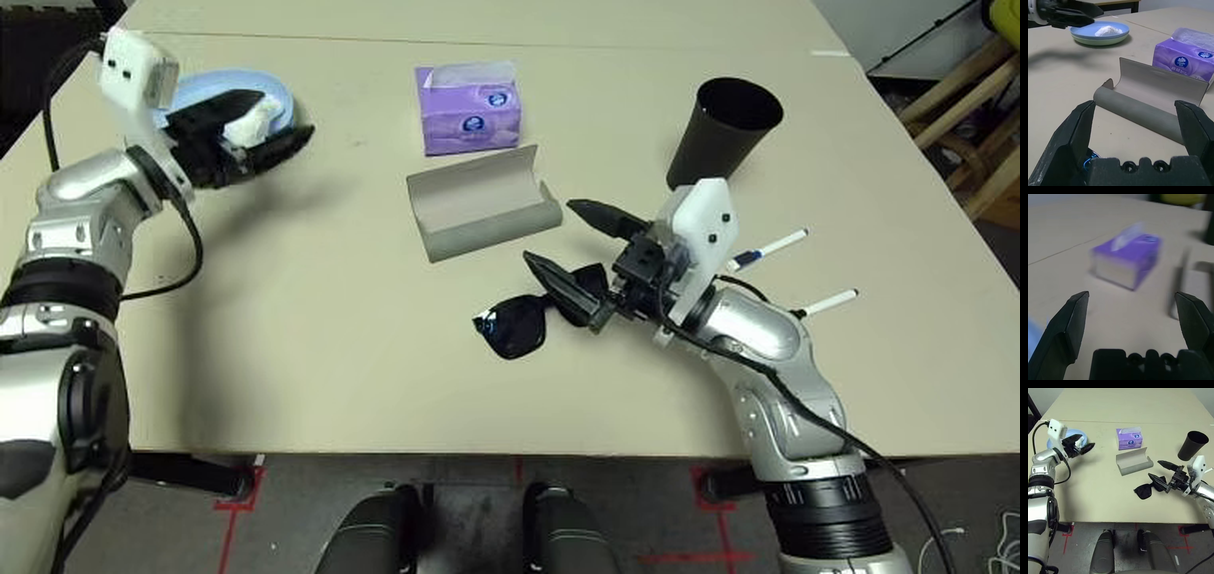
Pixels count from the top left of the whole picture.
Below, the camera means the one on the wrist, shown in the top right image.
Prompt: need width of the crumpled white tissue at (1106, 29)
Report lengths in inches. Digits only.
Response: 1.2

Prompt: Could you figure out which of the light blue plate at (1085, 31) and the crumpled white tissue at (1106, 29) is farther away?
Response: light blue plate

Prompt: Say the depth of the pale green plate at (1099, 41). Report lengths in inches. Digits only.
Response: 17.2

